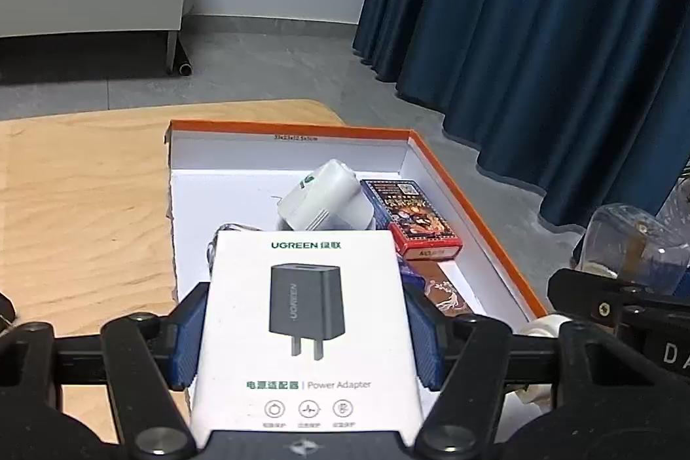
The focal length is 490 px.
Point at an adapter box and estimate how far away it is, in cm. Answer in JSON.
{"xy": [306, 324], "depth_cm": 11.4}
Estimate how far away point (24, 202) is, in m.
0.348
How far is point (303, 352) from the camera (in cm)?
10.7
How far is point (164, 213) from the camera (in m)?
0.374
